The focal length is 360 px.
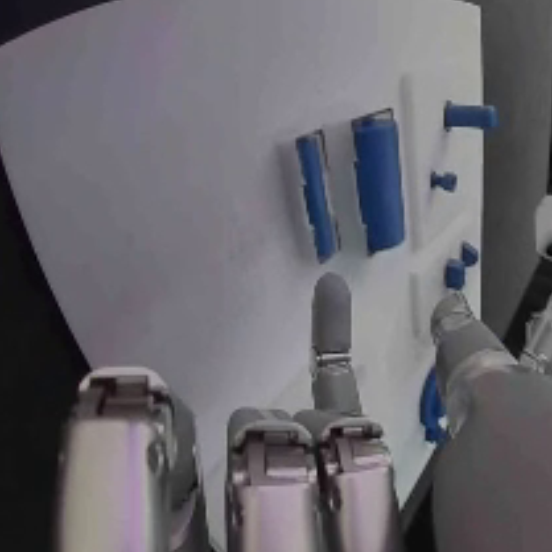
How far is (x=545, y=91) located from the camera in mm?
500

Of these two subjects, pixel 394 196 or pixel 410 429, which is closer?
pixel 394 196

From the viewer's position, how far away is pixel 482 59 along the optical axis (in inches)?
12.38

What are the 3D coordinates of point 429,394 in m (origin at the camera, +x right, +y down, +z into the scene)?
(0.146, 0.091, 0.309)

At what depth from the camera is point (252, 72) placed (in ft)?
0.53

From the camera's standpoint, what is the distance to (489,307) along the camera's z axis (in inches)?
16.91

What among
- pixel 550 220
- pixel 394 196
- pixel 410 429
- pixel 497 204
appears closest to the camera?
pixel 394 196

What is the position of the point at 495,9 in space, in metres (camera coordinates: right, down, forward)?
(0.224, -0.267, 0.324)

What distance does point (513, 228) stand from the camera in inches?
18.12

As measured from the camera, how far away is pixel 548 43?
19.14 inches

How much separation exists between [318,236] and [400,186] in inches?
2.16

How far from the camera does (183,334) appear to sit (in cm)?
15.7

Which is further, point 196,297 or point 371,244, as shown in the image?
point 371,244

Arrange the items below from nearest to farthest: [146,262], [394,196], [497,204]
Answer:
1. [146,262]
2. [394,196]
3. [497,204]

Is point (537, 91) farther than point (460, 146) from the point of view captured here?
Yes

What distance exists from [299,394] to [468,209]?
248 mm

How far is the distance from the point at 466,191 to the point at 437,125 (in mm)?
89

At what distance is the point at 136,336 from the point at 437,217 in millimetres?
244

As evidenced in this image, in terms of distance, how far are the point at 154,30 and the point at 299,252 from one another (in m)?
0.11

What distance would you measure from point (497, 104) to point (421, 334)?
261 millimetres

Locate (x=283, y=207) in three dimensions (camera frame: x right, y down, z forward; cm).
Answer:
(0.3, -2.8, 18.4)

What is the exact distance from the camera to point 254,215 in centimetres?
17.4

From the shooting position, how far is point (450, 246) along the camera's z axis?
305 mm
